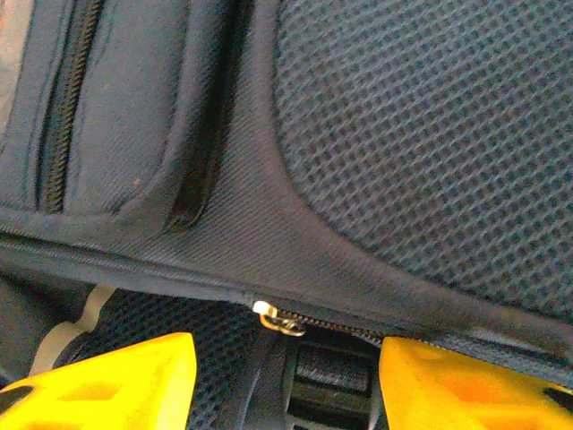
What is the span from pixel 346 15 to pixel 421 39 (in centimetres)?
1.7

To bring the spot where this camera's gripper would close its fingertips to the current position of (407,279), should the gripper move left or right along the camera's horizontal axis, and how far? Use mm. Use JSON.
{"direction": "right", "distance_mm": 24}

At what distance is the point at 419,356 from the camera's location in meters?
0.077

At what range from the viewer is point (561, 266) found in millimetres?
66

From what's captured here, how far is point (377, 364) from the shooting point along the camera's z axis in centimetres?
9.5

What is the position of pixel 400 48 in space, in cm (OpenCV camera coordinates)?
(2.5, -3.6, 7.5)

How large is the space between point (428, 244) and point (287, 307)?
0.035 meters

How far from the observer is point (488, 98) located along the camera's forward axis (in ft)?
0.235

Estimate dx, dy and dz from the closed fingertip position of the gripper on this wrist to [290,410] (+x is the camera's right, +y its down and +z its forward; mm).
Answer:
(1, 16, 2)

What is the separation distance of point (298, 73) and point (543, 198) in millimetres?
56

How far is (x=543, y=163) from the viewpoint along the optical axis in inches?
2.75

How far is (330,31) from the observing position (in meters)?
0.076

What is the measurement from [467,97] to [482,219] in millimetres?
25

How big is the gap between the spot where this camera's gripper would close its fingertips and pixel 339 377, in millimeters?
15

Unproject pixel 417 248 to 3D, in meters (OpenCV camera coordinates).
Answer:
(0.026, 0.006, 0.071)

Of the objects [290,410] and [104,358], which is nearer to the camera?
[104,358]

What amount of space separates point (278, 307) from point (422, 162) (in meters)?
0.046

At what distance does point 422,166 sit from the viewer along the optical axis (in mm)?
69

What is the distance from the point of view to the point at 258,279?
0.083 metres

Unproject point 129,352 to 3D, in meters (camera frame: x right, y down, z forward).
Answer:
(-0.035, 0.030, 0.078)

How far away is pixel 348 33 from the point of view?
7.6cm
